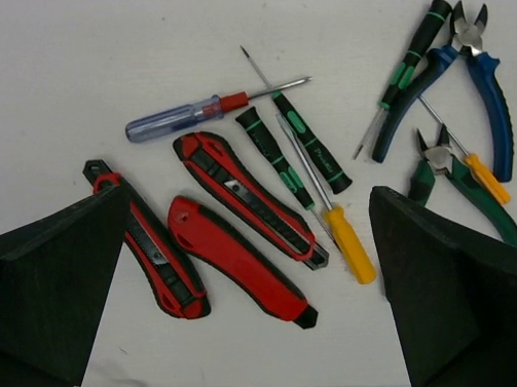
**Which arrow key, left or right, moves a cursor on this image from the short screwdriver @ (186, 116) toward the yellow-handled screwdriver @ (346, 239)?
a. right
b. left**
a. right

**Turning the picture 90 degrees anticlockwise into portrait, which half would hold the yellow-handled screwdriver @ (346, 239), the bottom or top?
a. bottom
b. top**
b. top

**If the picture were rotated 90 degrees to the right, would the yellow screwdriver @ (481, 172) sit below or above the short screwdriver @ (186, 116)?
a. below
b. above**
a. below

